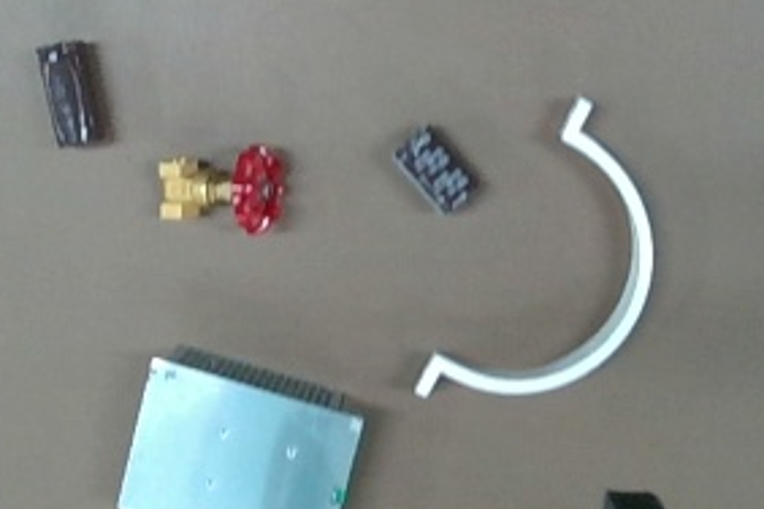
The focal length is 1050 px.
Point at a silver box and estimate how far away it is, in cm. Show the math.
Pixel: (245, 450)
Endpoints: (136, 426), (347, 486)
Span in the image = √((347 − 136)² + (486 − 426)²) = 219 px
Real span ≈ 13.0 cm
Depth = focal length × real span / span in the image = 1050 × 13.0 / 219 = 62.3 cm
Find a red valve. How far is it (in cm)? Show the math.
Pixel: (256, 188)
Endpoints: (251, 234), (262, 148)
Span in the image = √((262 − 251)² + (234 − 148)²) = 87 px
Real span ≈ 5.0 cm
Depth = focal length × real span / span in the image = 1050 × 5.0 / 87 = 60.3 cm
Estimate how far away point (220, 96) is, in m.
0.638
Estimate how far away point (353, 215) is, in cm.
63.7
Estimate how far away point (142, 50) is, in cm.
63.9
